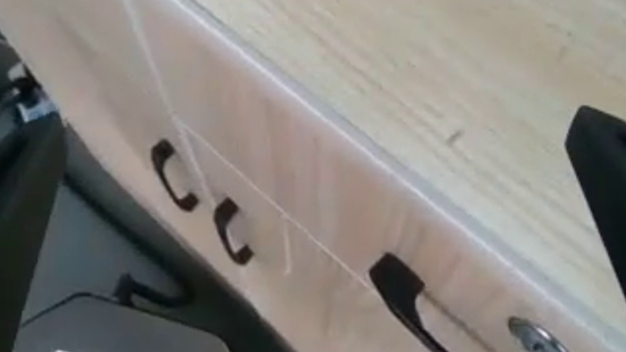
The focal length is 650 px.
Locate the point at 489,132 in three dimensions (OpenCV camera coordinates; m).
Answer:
(0.062, -0.016, 0.232)

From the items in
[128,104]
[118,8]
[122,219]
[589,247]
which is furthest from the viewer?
[122,219]

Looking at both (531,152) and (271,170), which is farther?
(271,170)

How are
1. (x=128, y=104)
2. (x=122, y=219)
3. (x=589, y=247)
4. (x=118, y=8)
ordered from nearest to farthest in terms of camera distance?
(x=589, y=247) < (x=118, y=8) < (x=128, y=104) < (x=122, y=219)

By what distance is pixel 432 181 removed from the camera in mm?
224

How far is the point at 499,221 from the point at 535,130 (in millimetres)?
37

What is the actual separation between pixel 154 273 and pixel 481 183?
3.121 ft

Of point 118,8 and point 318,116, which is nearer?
point 318,116

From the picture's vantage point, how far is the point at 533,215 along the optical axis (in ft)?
0.722

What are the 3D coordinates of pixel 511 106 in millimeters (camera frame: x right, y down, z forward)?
(71, -25, 236)

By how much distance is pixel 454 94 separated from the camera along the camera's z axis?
0.238m

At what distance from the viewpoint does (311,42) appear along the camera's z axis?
24.8 cm

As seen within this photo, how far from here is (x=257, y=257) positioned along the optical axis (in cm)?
54.1

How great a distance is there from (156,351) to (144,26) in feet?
2.242

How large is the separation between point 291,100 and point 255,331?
34.49 inches

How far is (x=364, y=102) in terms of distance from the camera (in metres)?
0.237

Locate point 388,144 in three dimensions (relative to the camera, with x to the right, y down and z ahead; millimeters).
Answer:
(26, -11, 230)

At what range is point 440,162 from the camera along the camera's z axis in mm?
228

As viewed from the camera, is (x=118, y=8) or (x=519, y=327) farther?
(x=118, y=8)

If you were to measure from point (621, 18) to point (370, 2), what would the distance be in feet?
0.311

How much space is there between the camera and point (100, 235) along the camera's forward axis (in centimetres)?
112.7

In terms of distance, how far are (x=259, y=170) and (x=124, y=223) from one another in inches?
33.92

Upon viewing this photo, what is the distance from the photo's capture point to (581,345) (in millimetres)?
216
